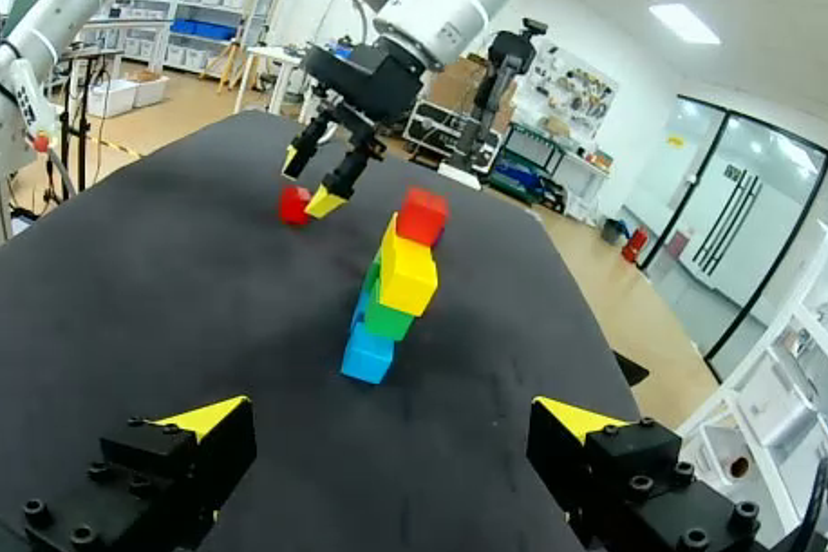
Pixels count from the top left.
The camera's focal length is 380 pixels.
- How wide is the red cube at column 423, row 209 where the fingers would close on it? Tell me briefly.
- Something like 3.5 centimeters.
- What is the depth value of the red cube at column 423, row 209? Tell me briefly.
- About 27.8 centimeters from the camera.
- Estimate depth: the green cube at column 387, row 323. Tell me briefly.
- Looks like 26.8 centimeters.
